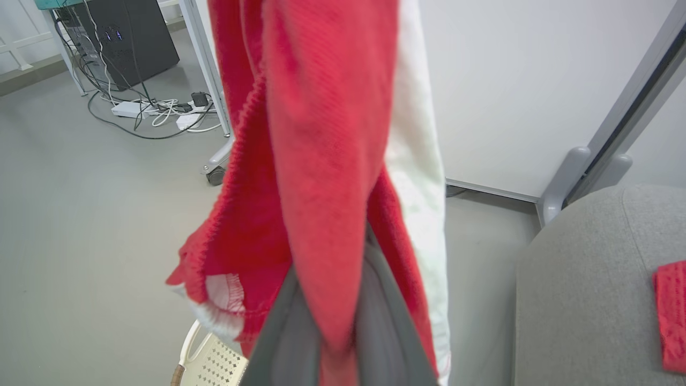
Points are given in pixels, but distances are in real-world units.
Query: Kindly provide the distance between the spot at pixel [572, 294] and the spot at pixel [546, 261]. Tell me briefly.
Result: ~8.9 centimeters
Query: what is the distance from camera to the spot at pixel [59, 169] minus the distance to the spot at pixel [438, 109]
Answer in a sentence.
Result: The spot at pixel [59, 169] is farther by 36.2 centimeters.
Query: The spot at pixel [572, 294] nearer to the lens than the spot at pixel [54, 53]?
Result: Yes
Query: Tell me the distance from the viewpoint to the spot at pixel [546, 261]. Answer in a sentence.
Result: The depth is 37.3 centimeters.
Query: How far from the camera would you say the spot at pixel [551, 84] is? Tell me briefly.
Result: Approximately 48.6 centimeters.
Query: Where along the depth axis is the spot at pixel [611, 75], counting from the camera? Answer in a sentence.
Result: I'd estimate 43.9 centimeters.
